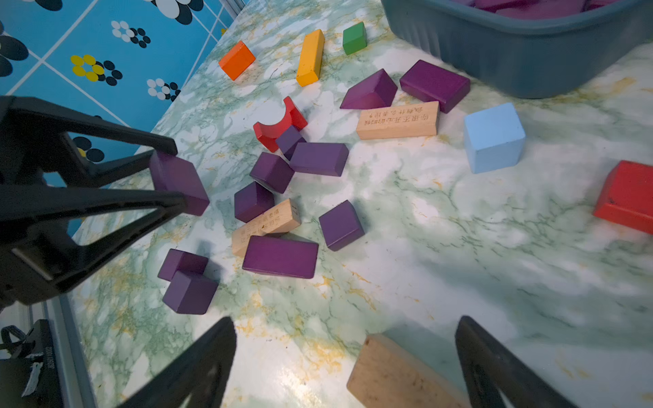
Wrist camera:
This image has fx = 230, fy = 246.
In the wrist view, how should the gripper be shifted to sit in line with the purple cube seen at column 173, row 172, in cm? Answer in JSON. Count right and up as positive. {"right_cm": -12.9, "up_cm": 2.7}
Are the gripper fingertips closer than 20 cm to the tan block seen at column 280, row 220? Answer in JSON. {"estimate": true}
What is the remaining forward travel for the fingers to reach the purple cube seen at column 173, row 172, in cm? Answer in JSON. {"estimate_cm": 10.2}
